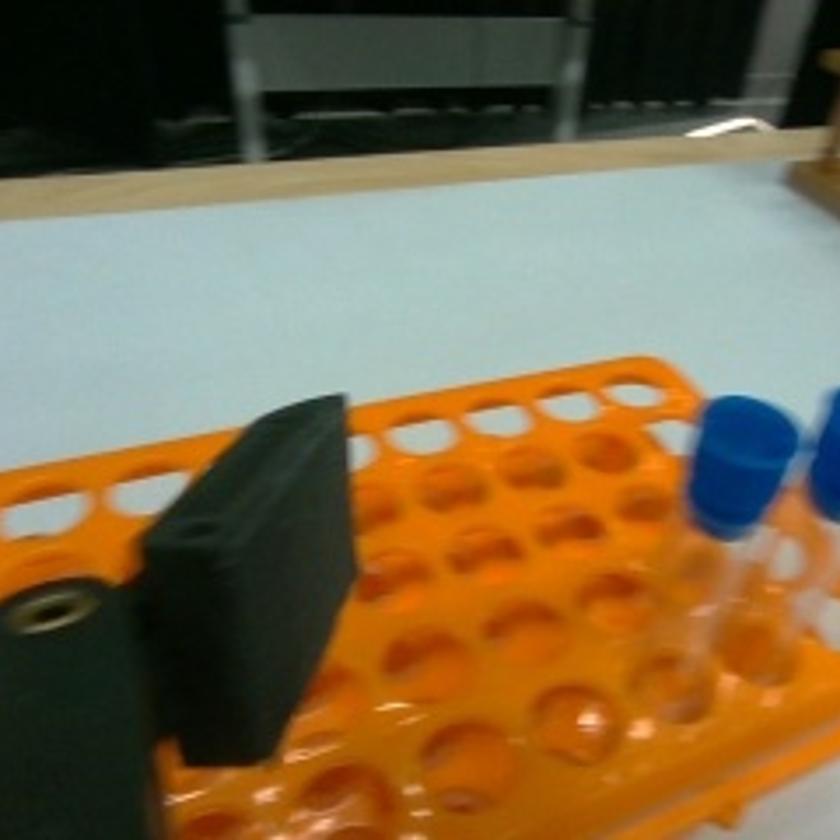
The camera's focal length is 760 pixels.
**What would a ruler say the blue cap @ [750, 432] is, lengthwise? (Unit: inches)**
approx. 0.9 in

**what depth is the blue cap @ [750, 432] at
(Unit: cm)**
approx. 11.4 cm

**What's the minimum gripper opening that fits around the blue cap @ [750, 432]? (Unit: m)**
approx. 0.012 m

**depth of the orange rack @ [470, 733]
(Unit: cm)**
approx. 14.5 cm

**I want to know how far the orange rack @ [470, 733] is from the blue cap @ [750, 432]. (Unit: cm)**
approx. 8.0 cm

